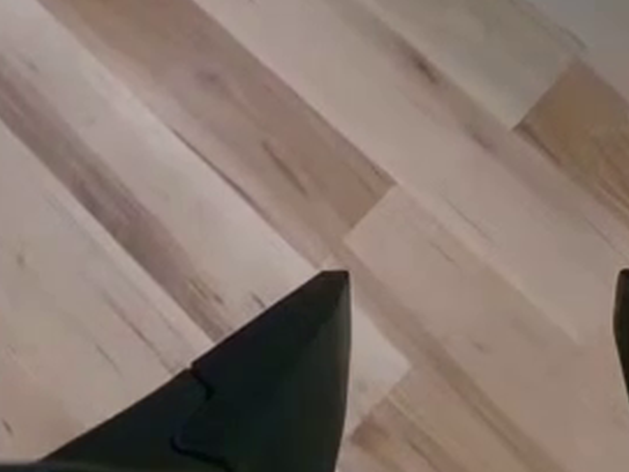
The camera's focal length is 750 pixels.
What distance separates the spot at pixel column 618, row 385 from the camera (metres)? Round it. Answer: 0.25 metres
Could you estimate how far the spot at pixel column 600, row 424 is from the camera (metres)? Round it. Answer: 0.25 metres
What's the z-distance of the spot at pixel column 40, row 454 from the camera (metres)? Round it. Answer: 0.29 metres
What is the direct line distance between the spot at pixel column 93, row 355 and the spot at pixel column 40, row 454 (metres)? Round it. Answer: 0.04 metres
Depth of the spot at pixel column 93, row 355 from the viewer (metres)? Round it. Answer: 0.30 metres
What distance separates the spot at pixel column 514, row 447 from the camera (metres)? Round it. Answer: 0.26 metres
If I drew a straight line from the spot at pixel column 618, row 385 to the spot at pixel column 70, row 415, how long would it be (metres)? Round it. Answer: 0.20 metres
